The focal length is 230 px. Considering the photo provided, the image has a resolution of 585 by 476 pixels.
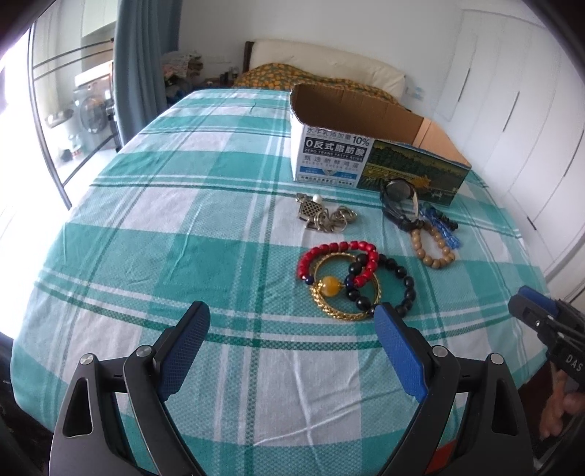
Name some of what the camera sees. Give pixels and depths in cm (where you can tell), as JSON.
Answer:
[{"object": "open cardboard box", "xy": [377, 161], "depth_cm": 25.9}, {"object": "silver chain", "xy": [325, 216]}, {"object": "gold bracelet", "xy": [344, 293]}, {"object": "black bead bracelet", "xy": [395, 286]}, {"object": "black watch", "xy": [399, 201]}, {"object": "green checked tablecloth", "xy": [183, 234], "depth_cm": 20.5}]

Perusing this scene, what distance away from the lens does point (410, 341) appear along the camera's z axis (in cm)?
7.6

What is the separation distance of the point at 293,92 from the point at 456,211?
34.5cm

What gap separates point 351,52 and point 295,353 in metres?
2.582

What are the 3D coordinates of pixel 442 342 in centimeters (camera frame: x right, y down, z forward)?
(14.5, 9.4, 16.3)

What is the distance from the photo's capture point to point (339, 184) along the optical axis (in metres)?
0.290

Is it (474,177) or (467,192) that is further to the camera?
(474,177)

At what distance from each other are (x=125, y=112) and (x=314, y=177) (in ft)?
5.677

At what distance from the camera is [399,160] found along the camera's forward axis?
0.831 ft

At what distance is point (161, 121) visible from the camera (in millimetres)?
388

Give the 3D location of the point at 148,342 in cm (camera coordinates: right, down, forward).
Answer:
(-10.8, 7.6, 13.4)

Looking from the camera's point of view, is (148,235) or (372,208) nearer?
(148,235)

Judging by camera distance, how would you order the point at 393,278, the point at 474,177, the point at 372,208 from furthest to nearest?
the point at 474,177 > the point at 372,208 > the point at 393,278

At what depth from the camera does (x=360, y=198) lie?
0.283 metres

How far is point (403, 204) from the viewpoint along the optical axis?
0.291 m

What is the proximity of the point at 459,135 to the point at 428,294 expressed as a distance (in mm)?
2693

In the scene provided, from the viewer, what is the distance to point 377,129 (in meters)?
0.404

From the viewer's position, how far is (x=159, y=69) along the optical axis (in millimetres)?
1158
